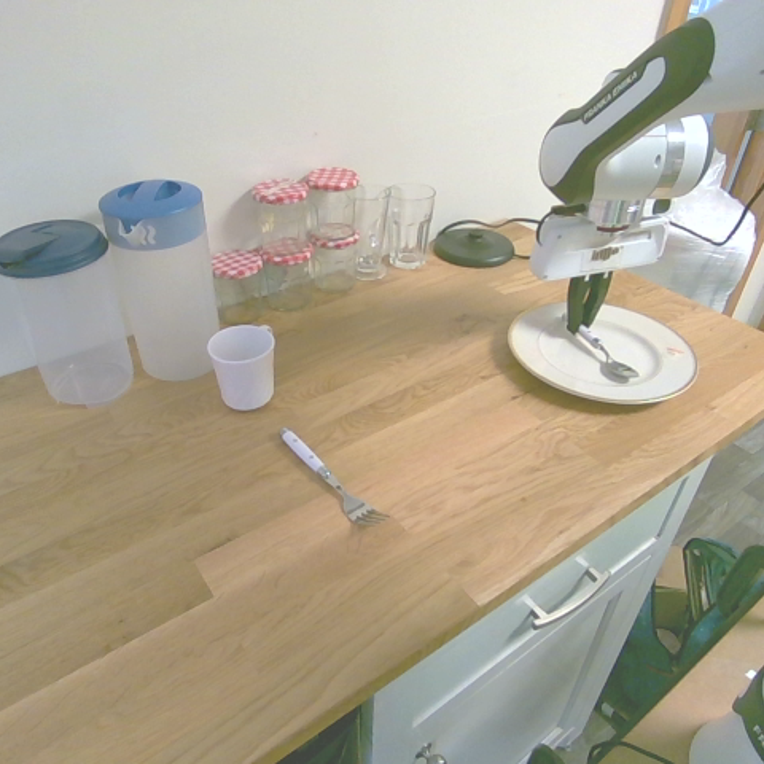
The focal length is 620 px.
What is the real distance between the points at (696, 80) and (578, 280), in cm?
37.5
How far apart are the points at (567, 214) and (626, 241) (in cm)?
10.7
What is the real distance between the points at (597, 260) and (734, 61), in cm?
37.1
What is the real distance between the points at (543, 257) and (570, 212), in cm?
6.4
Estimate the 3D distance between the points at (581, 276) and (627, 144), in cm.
27.8
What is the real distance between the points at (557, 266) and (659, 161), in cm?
19.2
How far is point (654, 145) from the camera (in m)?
0.646
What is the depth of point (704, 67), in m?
0.489
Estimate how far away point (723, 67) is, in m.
0.482
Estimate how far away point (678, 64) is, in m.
0.502
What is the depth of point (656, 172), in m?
0.657
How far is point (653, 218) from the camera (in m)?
0.817
